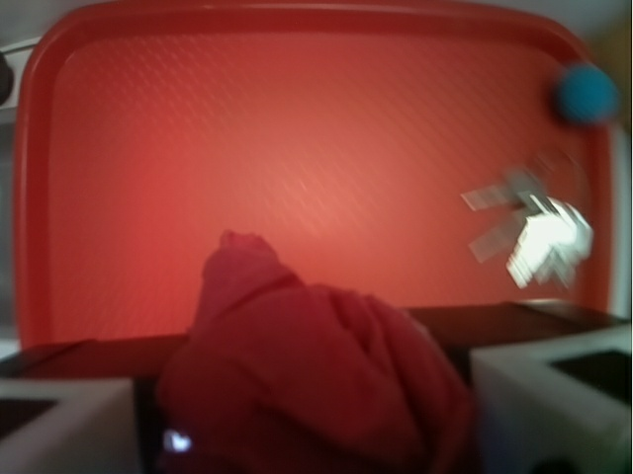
Input: depth of the red-orange tray at x=297, y=148
Use inches. Digits only.
Output: 8.6
Input: How far is the point at x=83, y=282 from where the picture was taken (inches)? Digits only.
Output: 8.8
Input: please estimate depth for the point at x=539, y=162
Use inches. Digits only.
Output: 8.7
Input: Give an estimate of the distance between the point at x=242, y=227 and the red-orange tray at x=297, y=148. Use inches. Digits only.
Output: 2.6
Input: How far is the point at x=83, y=282 located from the point at x=215, y=155 (inches)? Digits only.
Output: 5.1
Input: What is the distance between the camera and the point at x=242, y=227 (inches)? Digits only.
Output: 8.7
Input: Give me the depth of the point at x=340, y=261. Use inches. Digits only.
Output: 8.7
Input: Give the depth of the point at x=158, y=111 relative to the camera. Use inches. Digits only.
Output: 8.7
